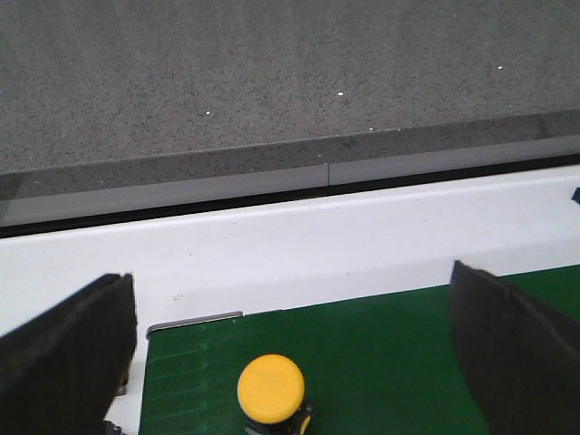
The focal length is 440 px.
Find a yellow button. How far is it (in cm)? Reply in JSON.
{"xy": [270, 384], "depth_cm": 24.8}
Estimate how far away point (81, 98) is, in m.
0.56
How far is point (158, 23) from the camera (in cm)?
70.1
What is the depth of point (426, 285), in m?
0.45
